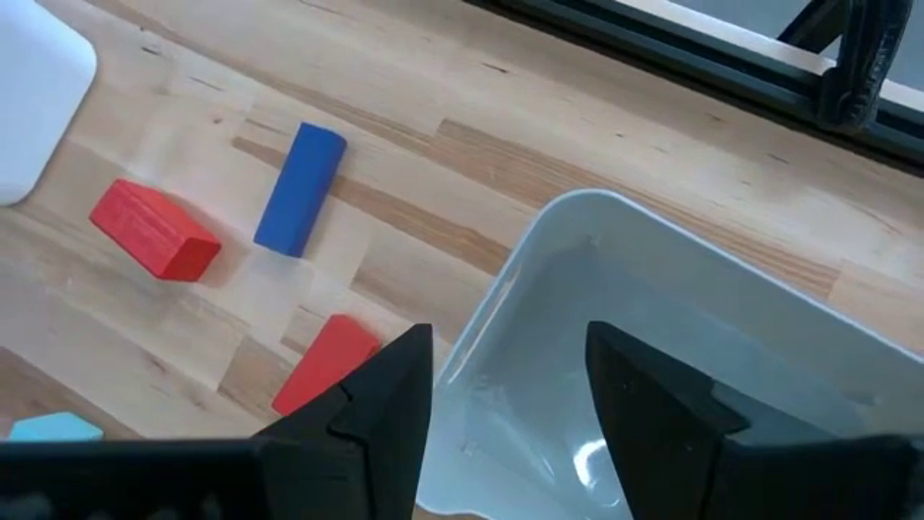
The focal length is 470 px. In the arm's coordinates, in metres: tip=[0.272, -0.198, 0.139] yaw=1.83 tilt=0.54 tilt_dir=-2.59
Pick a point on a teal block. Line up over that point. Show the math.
Teal block: at (59, 426)
Spot straight below the gripper: (537, 337)
Gap right in the image: about -0.270 m
Gap up in the image: about -0.053 m
Image right, in the arm's axes = (cos(yaw), sin(yaw)) = (cos(1.83), sin(1.83)) = (-0.256, 0.967)
Image up, in the arm's axes = (-sin(yaw), cos(yaw)) = (-0.967, -0.256)
Move = gap right * image right + gap up * image up = -0.270 * (-0.256, 0.967) + (-0.053) * (-0.967, -0.256) = (0.120, -0.248) m
New position = tip + move = (0.272, -0.198) + (0.120, -0.248) = (0.392, -0.446) m
Length of the move = sqrt(0.120^2 + (-0.248)^2) = 0.276 m
Lined up already (within 0.02 m)? 0.276 >= 0.02, so no
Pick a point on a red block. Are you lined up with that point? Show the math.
Red block: at (136, 215)
Spot straight below the gripper: (537, 337)
Gap right in the image: about -0.221 m
Gap up in the image: about 0.066 m
Image right, in the arm's axes = (cos(yaw), sin(yaw)) = (cos(1.83), sin(1.83)) = (-0.256, 0.967)
Image up, in the arm's axes = (-sin(yaw), cos(yaw)) = (-0.967, -0.256)
Move = gap right * image right + gap up * image up = -0.221 * (-0.256, 0.967) + 0.066 * (-0.967, -0.256) = (-0.007, -0.231) m
New position = tip + move = (0.272, -0.198) + (-0.007, -0.231) = (0.265, -0.429) m
Length of the move = sqrt((-0.007)^2 + (-0.231)^2) = 0.231 m
Lined up (within 0.02 m)? 0.231 >= 0.02, so no
